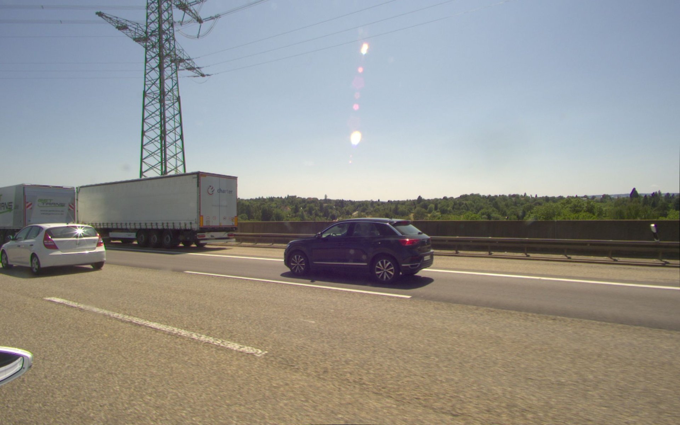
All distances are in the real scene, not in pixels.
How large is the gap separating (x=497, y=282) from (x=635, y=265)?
635 centimetres

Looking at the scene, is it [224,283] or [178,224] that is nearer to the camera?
[224,283]

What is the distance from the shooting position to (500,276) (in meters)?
9.46

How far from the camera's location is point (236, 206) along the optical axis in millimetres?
19510

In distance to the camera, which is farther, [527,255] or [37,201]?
[37,201]

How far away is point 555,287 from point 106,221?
25.5m

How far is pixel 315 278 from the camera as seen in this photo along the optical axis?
30.0 ft

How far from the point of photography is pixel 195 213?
59.8 ft

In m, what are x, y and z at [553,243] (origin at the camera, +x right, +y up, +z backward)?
(7.91, -0.88, -12.93)

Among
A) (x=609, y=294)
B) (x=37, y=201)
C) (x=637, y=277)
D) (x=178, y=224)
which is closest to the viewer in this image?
(x=609, y=294)

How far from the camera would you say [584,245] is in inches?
489

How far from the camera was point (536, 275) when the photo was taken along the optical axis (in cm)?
960

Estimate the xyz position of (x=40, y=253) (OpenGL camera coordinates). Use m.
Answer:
(-8.69, -0.97, -10.07)

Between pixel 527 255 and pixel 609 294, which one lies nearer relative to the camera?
pixel 609 294

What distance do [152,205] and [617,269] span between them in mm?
21885

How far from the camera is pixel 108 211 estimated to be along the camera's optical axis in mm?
22934

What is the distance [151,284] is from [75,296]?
1505 mm

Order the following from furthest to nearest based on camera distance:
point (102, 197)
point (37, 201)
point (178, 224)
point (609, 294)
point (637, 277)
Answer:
point (102, 197) > point (37, 201) > point (178, 224) > point (637, 277) > point (609, 294)

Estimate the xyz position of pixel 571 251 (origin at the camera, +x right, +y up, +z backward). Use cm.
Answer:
(904, -122, -1358)

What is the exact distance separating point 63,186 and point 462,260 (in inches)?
941

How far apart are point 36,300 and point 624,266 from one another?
15879 mm

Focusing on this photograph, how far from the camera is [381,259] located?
8209 millimetres

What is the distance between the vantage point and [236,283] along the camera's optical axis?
8496 millimetres
